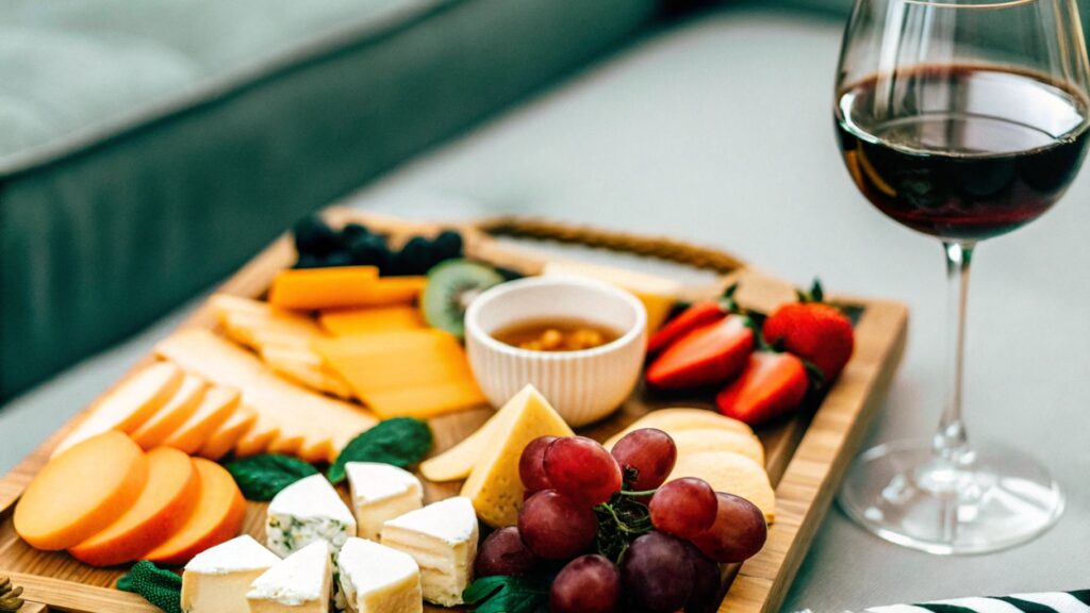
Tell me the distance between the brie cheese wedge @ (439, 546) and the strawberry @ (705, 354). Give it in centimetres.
~17.7 cm
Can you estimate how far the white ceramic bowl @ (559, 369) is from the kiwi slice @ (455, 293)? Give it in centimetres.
~10.9 cm
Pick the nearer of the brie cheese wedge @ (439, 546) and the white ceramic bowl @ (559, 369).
The brie cheese wedge
